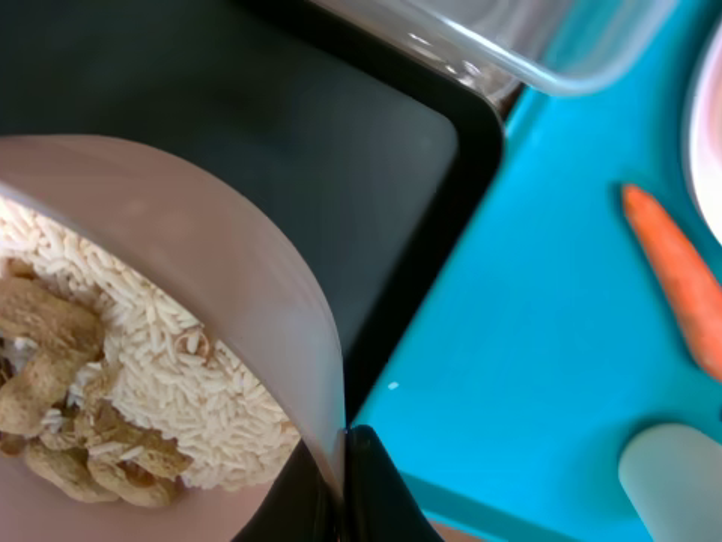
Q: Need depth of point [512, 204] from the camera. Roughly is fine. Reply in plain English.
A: About 25 centimeters from the camera.
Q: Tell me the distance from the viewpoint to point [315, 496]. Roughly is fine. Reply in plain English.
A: The depth is 6 centimeters.
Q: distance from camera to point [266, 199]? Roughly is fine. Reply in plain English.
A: Somewhere near 25 centimeters.
